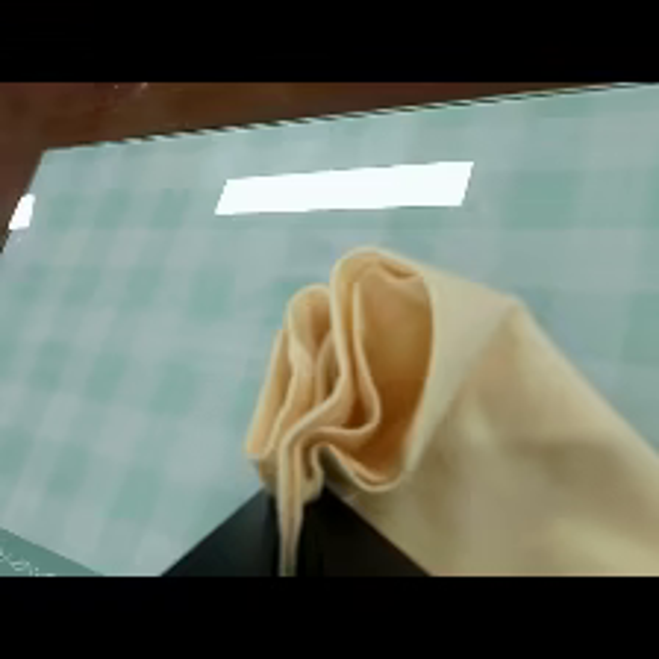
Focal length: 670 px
> What distance separates the spot at (80, 360) from the camera in cm? Return JSON.
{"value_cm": 57.1}
> Now determine: the spot at (469, 104) or the spot at (48, 354), which is farther from the camera? Return JSON.
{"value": "spot at (48, 354)"}
> What is the distance between the camera and the spot at (625, 304) in cm? Return JSON.
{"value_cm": 33.9}
> Distance of the spot at (239, 522) from the lens in cm? Return JSON.
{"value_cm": 16.1}
> The spot at (95, 472) vs the spot at (89, 177): is the first one farther from the camera? Return JSON.
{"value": false}
